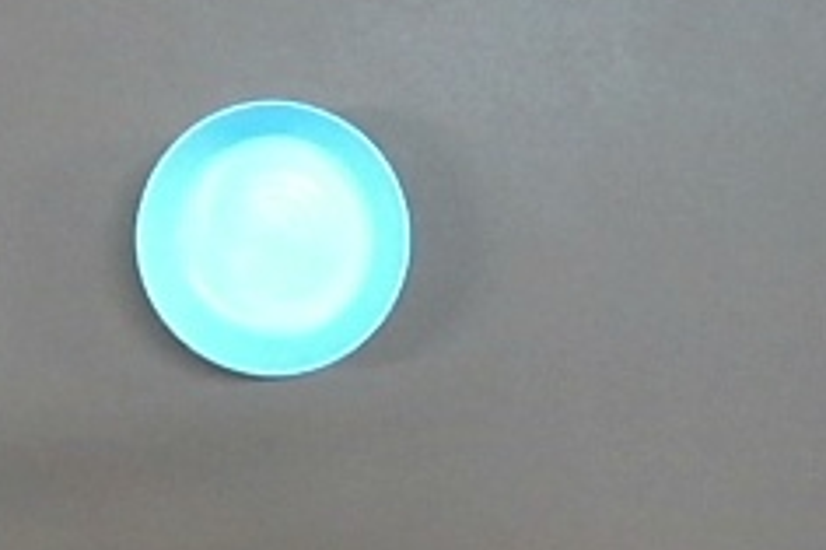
Is the blue bowl at [271, 239] small enough across to fit between gripper fingers set to 20 centimeters? Yes or no?
yes
camera fixed. does the blue bowl at [271, 239] move left or right to get centred horizontally?
right
